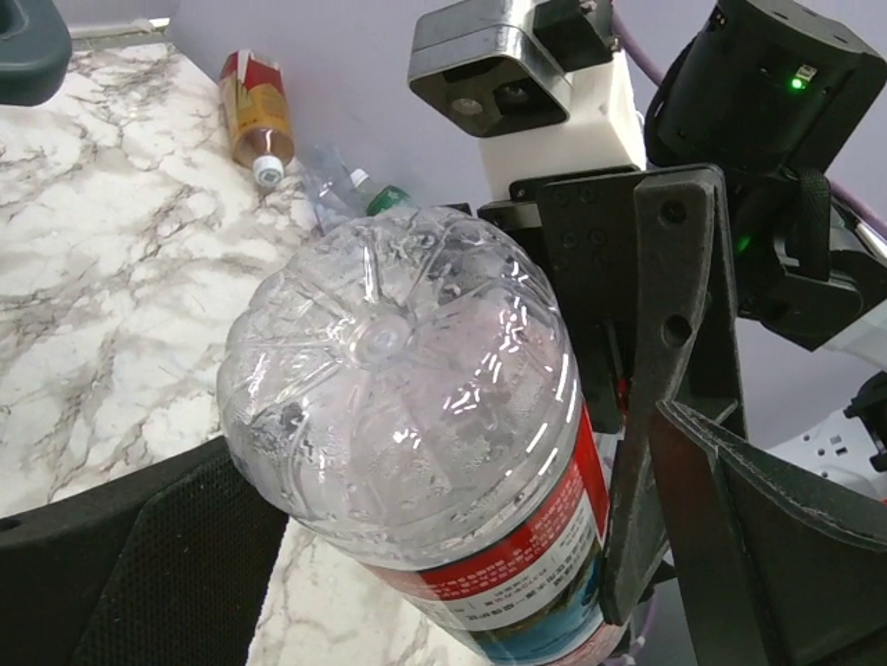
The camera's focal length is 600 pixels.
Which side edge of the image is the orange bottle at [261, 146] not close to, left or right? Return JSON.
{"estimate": "right"}
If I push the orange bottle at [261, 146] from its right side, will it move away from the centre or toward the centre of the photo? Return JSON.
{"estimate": "away from the centre"}
